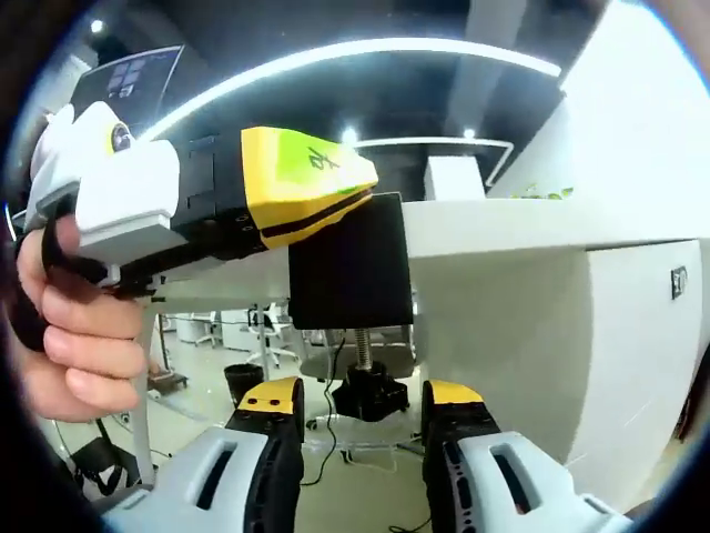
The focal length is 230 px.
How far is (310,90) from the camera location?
1.990m

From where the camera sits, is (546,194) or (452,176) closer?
(546,194)

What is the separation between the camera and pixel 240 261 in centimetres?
10.7

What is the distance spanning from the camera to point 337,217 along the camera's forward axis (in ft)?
0.297

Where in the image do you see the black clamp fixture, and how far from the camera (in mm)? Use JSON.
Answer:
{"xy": [350, 264], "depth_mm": 93}

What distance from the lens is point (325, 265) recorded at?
94 millimetres

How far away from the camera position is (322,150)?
67 millimetres

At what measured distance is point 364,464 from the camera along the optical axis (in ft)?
2.268

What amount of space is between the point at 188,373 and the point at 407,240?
2359mm

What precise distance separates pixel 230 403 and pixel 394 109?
11.048 feet

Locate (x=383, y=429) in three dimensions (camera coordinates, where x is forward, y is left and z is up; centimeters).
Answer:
(93.4, -8.2, -77.6)

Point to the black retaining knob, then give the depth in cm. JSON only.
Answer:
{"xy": [367, 399], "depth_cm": 10.0}

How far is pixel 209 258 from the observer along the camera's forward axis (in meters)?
0.075

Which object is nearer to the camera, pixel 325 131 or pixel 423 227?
pixel 423 227

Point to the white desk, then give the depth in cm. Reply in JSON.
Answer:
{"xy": [499, 225], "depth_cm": 9.2}

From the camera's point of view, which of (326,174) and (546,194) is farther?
(546,194)

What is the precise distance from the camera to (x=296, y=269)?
0.313 feet

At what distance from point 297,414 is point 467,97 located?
3207mm

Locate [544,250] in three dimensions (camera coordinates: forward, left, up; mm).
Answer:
(95, -91, 9)

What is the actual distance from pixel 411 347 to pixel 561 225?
1121mm
